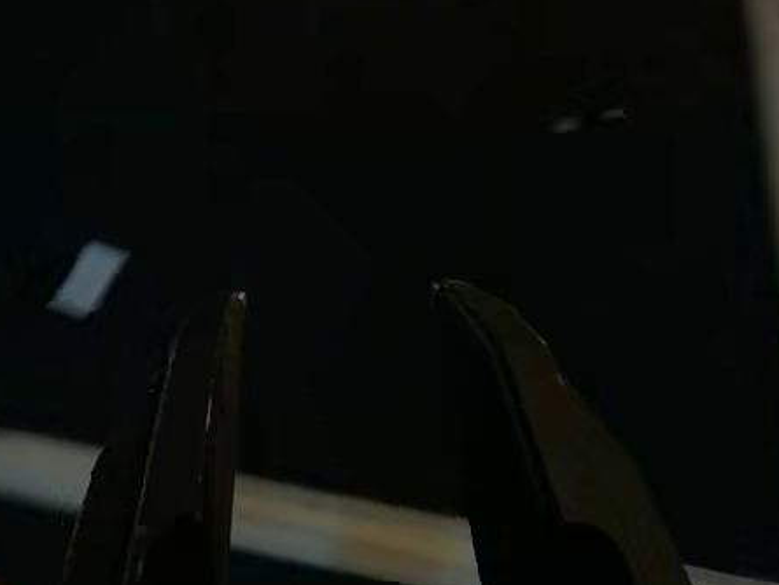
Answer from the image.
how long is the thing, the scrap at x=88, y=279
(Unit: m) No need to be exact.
0.09
